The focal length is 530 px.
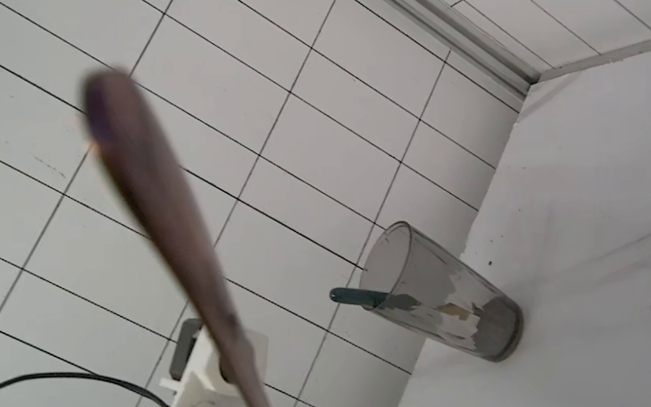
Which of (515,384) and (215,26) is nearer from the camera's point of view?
(515,384)

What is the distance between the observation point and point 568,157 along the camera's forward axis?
1.809 feet

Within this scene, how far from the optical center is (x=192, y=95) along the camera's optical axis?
60.2 centimetres

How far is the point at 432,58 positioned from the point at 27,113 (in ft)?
1.590

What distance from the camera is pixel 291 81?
25.09 inches

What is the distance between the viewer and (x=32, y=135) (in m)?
0.554

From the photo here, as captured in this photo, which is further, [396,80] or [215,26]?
[396,80]

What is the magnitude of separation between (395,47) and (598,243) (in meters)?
0.337

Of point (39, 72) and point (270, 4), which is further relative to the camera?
point (270, 4)

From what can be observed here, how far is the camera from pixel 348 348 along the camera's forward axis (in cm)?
66.6

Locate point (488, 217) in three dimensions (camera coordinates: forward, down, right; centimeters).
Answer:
(63.7, 1.3, 19.3)

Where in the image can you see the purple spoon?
(157,213)

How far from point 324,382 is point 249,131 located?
0.969ft

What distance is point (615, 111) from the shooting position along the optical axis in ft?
1.694

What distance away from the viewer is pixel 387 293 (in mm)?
467

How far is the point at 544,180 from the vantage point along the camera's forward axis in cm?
57.3

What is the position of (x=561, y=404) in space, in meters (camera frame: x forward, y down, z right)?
(0.434, 0.146, 0.186)

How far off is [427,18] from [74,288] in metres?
0.511
